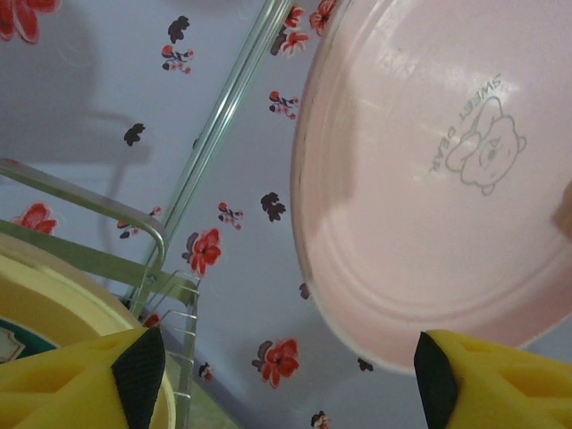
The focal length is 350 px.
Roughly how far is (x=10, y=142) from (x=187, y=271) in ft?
1.41

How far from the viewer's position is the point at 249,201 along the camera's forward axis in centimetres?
70.6

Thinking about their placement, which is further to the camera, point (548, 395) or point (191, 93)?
point (191, 93)

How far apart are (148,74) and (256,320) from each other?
49.3 cm

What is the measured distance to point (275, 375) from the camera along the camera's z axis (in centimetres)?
71.1

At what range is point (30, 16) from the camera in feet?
1.22

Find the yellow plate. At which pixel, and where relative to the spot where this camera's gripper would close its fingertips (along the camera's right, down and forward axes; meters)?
(63, 303), offset (-0.092, 0.007, 0.047)

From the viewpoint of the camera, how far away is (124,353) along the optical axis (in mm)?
74

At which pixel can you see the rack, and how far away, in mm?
[99, 206], 338 mm

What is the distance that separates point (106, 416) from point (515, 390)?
0.07 meters

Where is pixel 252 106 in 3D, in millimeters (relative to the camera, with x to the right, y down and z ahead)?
(-65, -210, 684)

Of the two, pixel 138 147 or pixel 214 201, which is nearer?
pixel 138 147

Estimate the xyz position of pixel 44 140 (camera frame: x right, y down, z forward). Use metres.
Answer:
(-0.321, -0.097, 0.461)

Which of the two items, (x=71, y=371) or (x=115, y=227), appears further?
(x=115, y=227)

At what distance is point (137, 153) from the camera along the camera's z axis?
60.0 cm

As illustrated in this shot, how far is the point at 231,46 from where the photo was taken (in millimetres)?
626

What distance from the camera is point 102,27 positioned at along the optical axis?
0.43 metres

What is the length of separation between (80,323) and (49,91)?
15.84 inches

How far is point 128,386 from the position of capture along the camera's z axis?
7.5cm
